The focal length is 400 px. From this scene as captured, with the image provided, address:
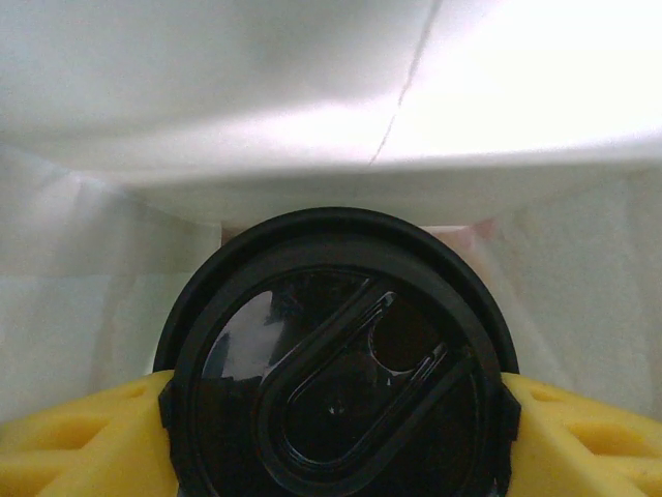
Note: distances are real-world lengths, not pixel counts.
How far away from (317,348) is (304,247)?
2.1cm

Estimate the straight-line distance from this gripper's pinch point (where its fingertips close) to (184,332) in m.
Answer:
0.04

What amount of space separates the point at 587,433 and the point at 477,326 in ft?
0.08

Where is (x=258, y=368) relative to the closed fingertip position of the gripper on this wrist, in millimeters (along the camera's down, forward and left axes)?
(-9, -9, 17)

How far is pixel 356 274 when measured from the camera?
0.277 ft

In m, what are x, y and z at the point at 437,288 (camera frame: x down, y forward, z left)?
(0.008, 0.082, -0.021)

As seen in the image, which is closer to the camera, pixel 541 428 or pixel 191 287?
pixel 541 428

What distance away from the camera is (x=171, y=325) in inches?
3.64

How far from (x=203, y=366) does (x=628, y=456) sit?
0.247 feet

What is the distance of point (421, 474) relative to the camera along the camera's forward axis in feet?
0.27

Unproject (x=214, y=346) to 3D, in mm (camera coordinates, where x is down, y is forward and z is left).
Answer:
(20, 83, 24)

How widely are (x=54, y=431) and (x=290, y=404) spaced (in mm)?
42

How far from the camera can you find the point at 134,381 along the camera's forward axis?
0.09m

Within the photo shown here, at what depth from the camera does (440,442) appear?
8.3 centimetres

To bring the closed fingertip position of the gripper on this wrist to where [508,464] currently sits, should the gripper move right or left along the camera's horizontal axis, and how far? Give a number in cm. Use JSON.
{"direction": "right", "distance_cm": 3.4}

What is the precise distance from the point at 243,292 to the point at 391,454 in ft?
0.14

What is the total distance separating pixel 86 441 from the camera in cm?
7.0

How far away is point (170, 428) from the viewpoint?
8.1 centimetres

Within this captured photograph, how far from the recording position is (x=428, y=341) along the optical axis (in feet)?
0.28

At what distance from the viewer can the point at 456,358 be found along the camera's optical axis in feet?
0.27

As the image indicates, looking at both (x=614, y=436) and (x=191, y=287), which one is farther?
(x=191, y=287)

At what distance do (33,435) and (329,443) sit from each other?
52 mm

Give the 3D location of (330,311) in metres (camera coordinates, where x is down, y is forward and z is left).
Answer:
(0.013, 0.085, 0.000)
